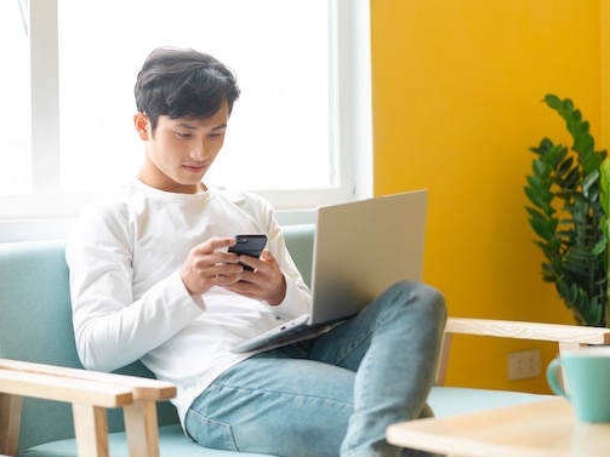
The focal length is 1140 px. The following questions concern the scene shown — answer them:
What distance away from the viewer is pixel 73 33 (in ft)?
8.89

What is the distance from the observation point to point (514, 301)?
12.3 ft

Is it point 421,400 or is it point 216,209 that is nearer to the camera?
point 421,400

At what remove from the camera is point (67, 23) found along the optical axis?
2.70 m

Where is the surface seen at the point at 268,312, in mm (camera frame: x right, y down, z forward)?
(-77, 177, 2409)

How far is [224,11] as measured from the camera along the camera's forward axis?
306 cm

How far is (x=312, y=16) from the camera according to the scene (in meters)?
3.28

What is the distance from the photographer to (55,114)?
8.63 feet

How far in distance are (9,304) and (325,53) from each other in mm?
1386

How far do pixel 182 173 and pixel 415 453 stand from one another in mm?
862

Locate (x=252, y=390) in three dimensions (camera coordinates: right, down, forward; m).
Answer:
(-0.10, 0.30, 2.10)

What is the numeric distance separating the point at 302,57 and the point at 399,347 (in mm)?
1557

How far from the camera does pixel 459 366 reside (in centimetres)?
356

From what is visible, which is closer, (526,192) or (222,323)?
(222,323)

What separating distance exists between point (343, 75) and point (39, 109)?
101 centimetres

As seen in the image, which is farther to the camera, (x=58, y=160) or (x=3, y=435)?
(x=58, y=160)

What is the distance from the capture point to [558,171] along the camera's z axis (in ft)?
11.9

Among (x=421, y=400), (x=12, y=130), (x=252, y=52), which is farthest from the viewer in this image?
(x=252, y=52)

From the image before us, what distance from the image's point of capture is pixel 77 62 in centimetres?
272

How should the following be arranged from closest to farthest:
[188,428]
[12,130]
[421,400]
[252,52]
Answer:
[421,400] → [188,428] → [12,130] → [252,52]

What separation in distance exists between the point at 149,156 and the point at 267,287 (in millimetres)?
405

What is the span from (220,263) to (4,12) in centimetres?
88

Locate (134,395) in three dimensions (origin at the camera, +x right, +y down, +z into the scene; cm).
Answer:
(-27, 27, 180)
